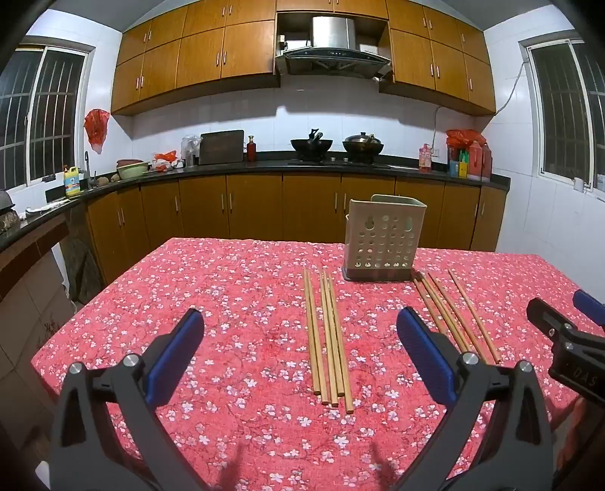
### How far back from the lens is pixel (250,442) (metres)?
0.144 m

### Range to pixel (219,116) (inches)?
70.6 in

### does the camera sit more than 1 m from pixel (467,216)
Yes

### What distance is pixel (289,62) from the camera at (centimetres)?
136.9 cm

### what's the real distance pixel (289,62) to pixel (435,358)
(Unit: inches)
76.8 in

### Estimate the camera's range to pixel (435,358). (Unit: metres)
0.071 m

